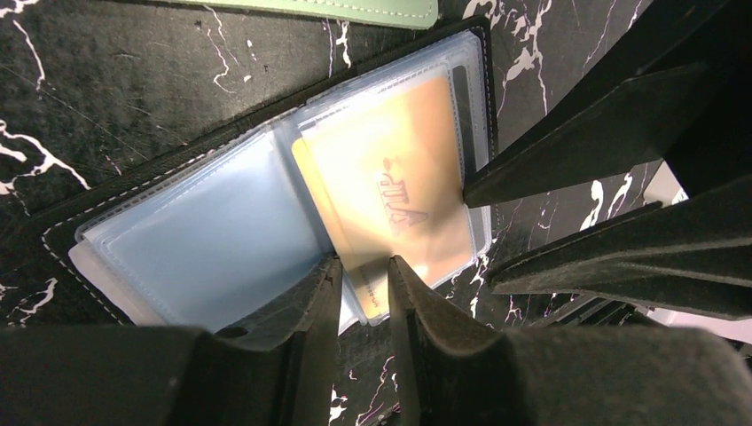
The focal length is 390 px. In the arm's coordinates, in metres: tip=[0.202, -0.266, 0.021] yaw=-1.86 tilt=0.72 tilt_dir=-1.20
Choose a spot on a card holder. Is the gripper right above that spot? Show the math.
Card holder: at (249, 141)
Spot straight below the gripper: (363, 262)
Error right in the picture ~ -0.037 m
Error up in the picture ~ 0.054 m
Picture right, in the arm's axes = (cos(yaw), sin(yaw)) = (cos(-1.86), sin(-1.86)) = (-0.285, -0.958)
Picture up, in the arm's axes = (-sin(yaw), cos(yaw)) = (0.958, -0.285)
Move = error right * picture right + error up * picture up = -0.037 * (-0.285, -0.958) + 0.054 * (0.958, -0.285) = (0.062, 0.020) m
New position = tip + move = (0.202, -0.266) + (0.062, 0.020) = (0.264, -0.246) m
Distance to move = sqrt(0.062**2 + 0.020**2) = 0.065 m
Lined up (within 0.02 m)? 0.065 >= 0.02, so no
